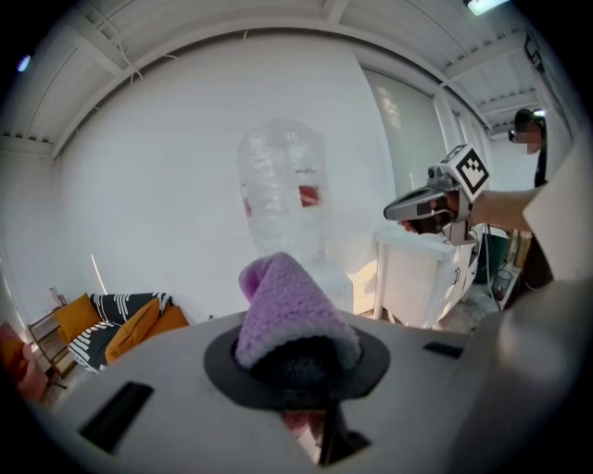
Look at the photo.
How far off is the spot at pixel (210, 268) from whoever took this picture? Looks like 82.9 cm.
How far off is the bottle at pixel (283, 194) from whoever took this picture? Looks like 34.3 cm.
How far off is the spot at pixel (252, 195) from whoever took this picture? Looks like 35.6 cm.
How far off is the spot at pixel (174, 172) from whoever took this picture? Looks like 68.1 cm.
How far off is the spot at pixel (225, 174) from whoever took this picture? Looks like 74.2 cm.
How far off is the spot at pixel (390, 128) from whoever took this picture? Looks like 90.9 cm.
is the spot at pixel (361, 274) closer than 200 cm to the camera Yes.
